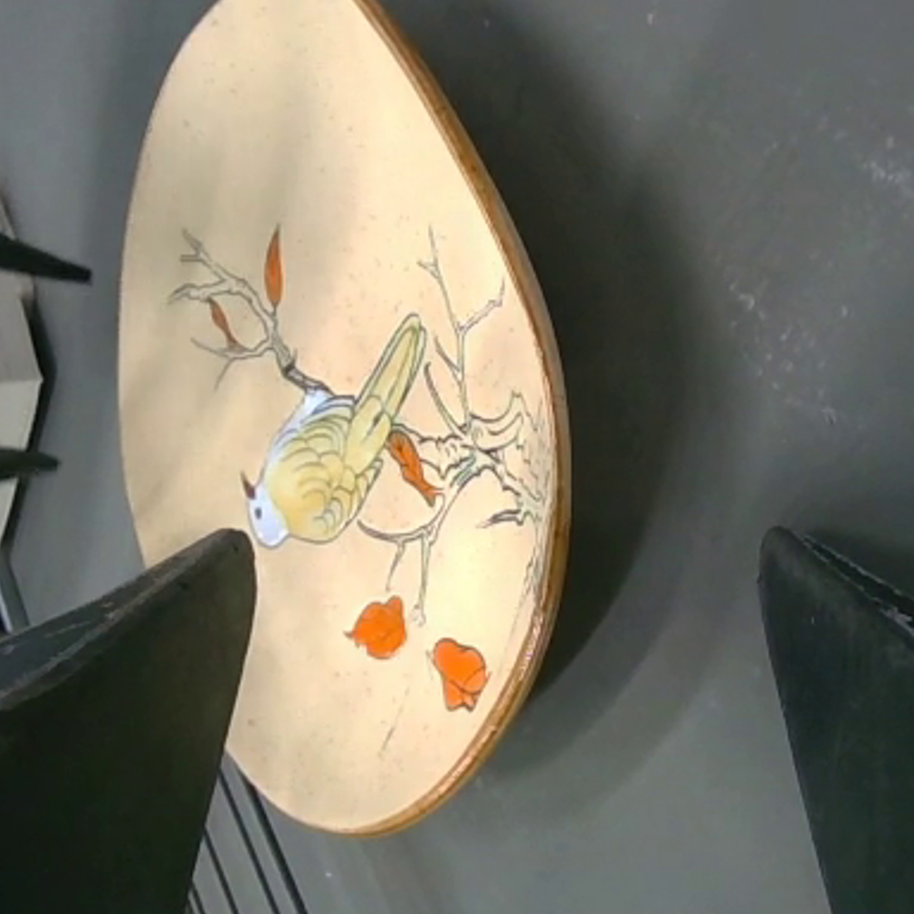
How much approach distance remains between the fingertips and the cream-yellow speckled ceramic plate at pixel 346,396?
7.2 centimeters in the pointing direction.

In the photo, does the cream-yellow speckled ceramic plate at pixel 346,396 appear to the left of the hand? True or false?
true

